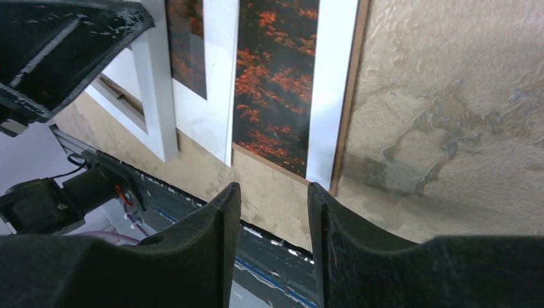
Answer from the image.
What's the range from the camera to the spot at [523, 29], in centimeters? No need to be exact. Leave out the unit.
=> 8
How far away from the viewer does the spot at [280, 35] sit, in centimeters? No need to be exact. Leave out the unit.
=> 13
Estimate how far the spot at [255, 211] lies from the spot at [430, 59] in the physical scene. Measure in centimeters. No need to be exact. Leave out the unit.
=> 18
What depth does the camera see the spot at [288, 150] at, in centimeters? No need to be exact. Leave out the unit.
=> 17
